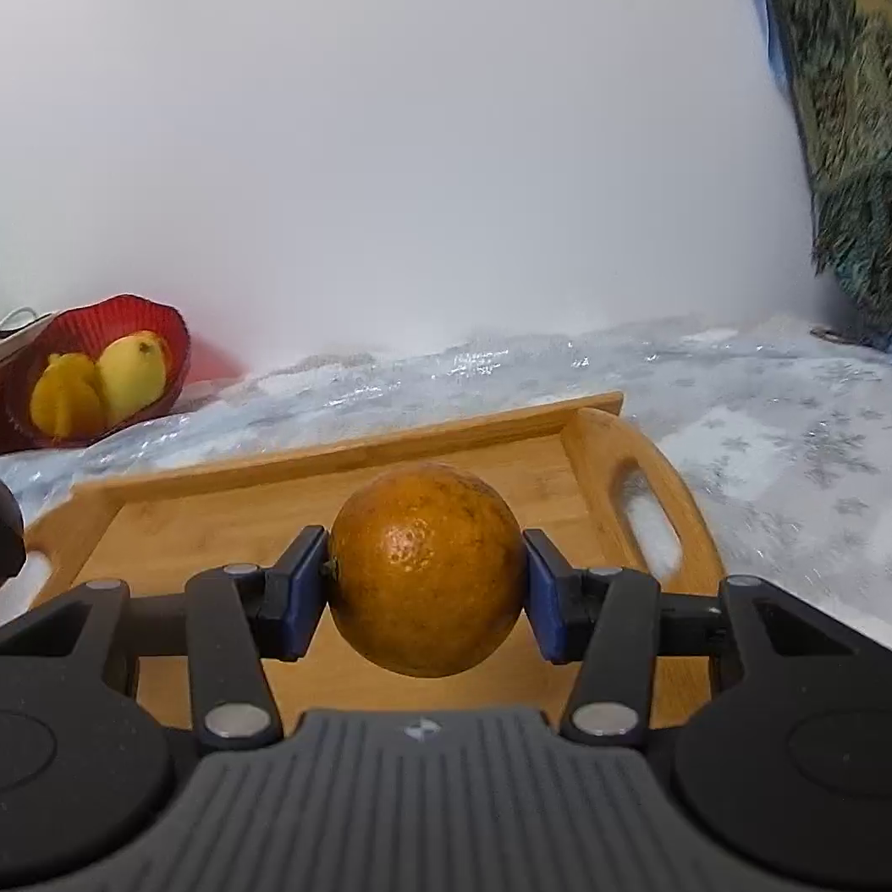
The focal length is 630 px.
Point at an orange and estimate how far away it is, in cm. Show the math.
Pixel: (424, 544)
Edge pixels: (332, 569), (524, 569)
Span in the image = 524 − 332 = 192 px
Real span ≈ 3.8 cm
Distance = focal length × real span ÷ span in the image = 630 × 3.8 ÷ 192 = 12.5 cm
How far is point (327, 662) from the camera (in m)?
0.244
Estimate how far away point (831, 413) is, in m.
0.355
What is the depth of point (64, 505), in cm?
36.1
